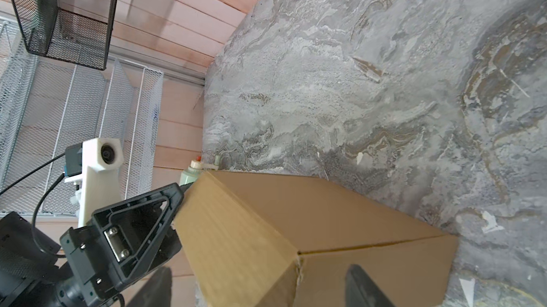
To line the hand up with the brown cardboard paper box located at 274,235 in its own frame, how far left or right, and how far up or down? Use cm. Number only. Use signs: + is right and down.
+1.1, +2.6

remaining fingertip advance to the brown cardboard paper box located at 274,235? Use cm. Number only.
4.3

